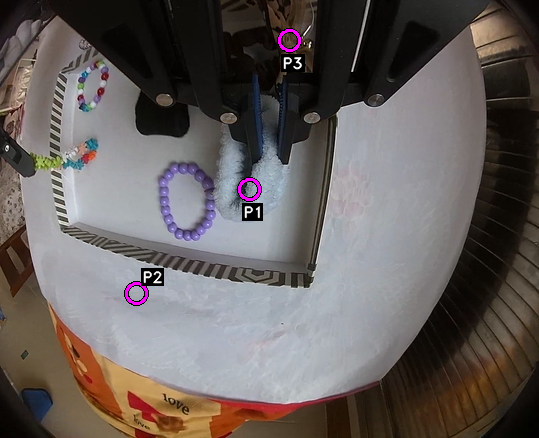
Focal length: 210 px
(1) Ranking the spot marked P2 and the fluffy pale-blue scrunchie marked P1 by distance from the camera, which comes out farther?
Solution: The spot marked P2, I'd say.
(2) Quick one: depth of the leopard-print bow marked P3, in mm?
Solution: Roughly 104 mm.
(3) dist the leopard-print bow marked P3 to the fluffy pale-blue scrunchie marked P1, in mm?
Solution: approx 108 mm
